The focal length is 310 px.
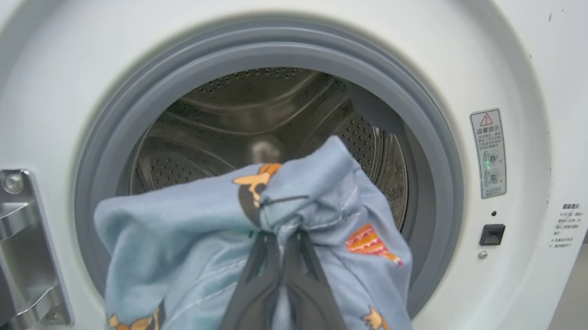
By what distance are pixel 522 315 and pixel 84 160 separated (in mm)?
411

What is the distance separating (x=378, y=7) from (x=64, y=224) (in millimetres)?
272

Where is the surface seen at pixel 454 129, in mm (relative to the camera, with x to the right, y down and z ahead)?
(129, -28, 254)

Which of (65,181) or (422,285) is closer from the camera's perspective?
(65,181)

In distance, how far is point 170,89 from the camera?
0.21 metres

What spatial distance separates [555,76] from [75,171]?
0.36 metres

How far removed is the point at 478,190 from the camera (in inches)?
10.74

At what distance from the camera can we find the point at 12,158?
0.20 meters

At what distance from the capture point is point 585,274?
1.01 meters

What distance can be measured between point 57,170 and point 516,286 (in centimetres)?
40.3

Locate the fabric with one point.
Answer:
(172,249)

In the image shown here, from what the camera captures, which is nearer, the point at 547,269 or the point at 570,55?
the point at 570,55

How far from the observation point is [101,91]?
20.2cm

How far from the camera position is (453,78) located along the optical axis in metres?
0.24

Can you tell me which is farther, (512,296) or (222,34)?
(512,296)

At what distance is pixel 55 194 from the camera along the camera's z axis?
0.710 feet

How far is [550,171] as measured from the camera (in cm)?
25.8

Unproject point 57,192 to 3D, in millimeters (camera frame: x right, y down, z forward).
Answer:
(-168, 20, 216)
